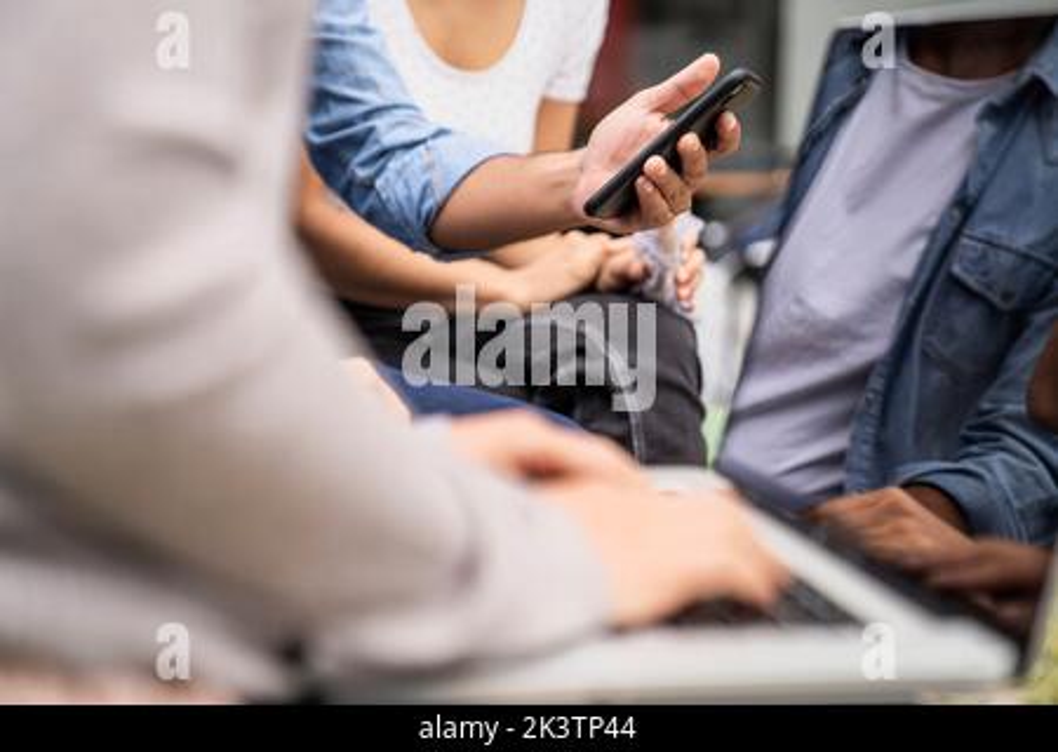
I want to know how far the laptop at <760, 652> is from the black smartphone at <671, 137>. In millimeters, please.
400 mm.

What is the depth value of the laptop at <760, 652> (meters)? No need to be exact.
0.90 m.

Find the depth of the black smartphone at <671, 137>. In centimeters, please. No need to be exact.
120 cm.

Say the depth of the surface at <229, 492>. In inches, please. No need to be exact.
32 in.

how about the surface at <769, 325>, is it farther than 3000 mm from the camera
No.

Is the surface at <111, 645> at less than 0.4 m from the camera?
No.

